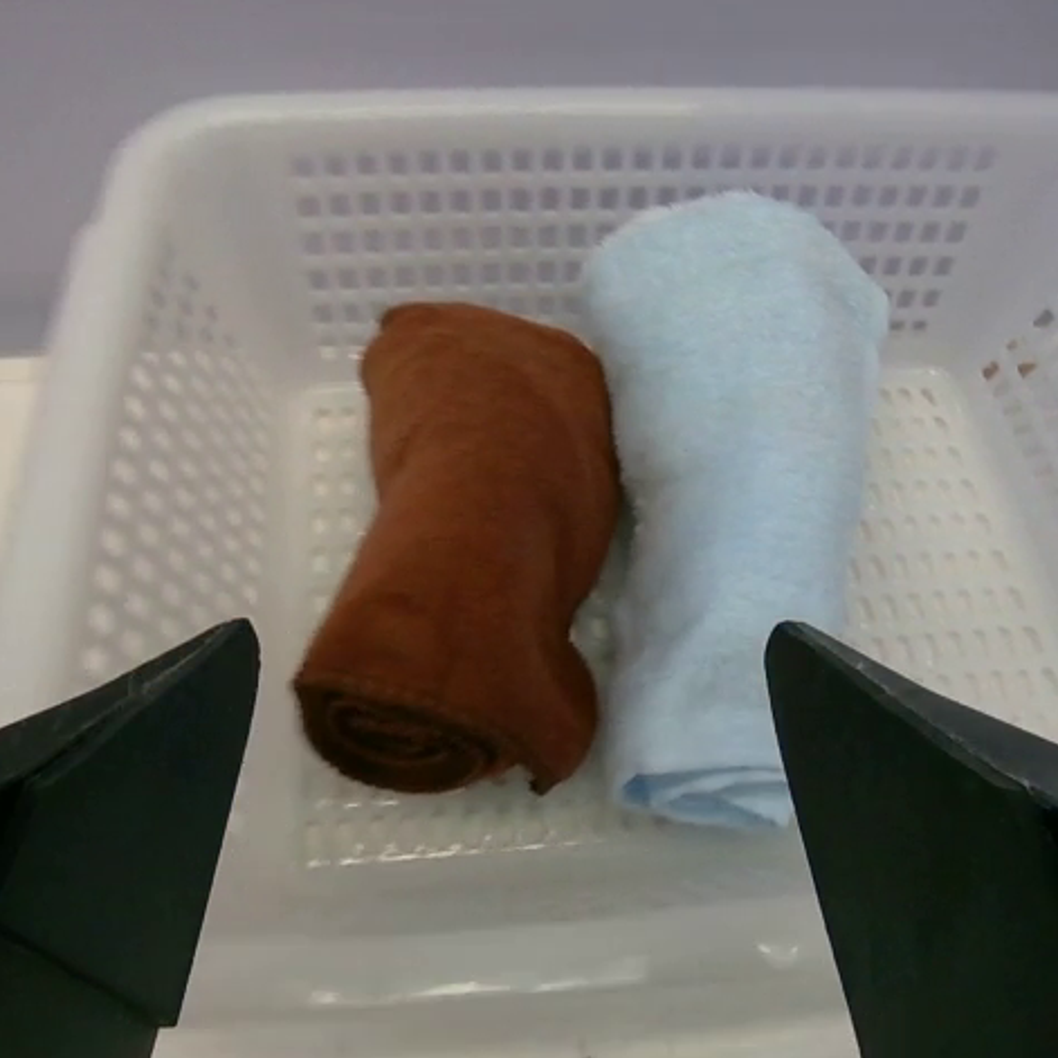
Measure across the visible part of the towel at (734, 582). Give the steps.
True size ≈ 19.5 cm
Edges: (734, 194), (734, 825)
Apparent size = 825 - 194 = 631 px
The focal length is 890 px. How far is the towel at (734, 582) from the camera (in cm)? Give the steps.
Depth = focal length × true size / apparent size = 890 × 19.5 / 631 = 27.5 cm
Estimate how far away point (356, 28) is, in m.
0.264
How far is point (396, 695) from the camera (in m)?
0.207
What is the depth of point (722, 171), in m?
0.298
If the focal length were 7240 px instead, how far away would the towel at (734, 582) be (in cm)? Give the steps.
Depth = focal length × true size / apparent size = 7240 × 19.5 / 631 = 223.7 cm
